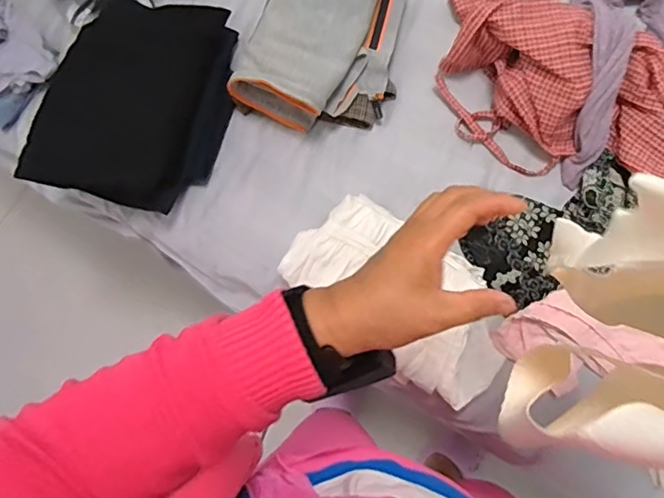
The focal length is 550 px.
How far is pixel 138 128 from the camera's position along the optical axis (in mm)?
769

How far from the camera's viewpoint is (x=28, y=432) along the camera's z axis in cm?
35.0

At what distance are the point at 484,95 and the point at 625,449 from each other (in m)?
0.646

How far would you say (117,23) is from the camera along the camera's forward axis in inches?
29.59

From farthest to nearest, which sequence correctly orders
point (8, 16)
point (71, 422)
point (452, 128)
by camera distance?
point (8, 16), point (452, 128), point (71, 422)

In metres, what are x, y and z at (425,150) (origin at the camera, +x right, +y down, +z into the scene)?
(0.144, -0.154, 0.808)

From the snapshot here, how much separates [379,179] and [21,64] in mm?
570

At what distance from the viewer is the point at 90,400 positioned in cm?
35.8

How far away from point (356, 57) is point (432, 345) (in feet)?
1.332

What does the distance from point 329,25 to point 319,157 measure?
193mm

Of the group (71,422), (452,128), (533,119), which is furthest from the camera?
(452,128)

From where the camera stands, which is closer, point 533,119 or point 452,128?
point 533,119

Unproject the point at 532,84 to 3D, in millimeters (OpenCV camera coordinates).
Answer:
(278, -230, 705)

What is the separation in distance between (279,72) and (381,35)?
6.55 inches

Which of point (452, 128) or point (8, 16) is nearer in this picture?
point (452, 128)

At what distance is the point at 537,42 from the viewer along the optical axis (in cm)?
66.9

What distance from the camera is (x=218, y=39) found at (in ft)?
2.585

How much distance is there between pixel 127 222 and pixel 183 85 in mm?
237

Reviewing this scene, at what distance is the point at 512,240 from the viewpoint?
72.5 centimetres

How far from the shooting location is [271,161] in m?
0.822

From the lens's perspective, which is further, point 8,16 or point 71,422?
point 8,16

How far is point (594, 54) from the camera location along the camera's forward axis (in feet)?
2.206

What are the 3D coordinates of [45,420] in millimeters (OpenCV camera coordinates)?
(-162, 93, 355)
